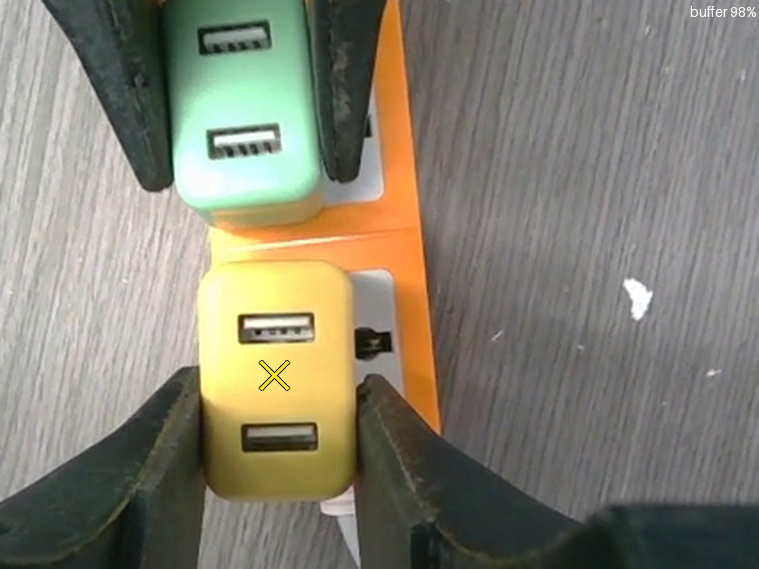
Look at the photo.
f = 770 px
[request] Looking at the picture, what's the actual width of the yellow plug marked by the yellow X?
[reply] About 25 mm.
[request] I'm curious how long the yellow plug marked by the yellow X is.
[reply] About 39 mm.
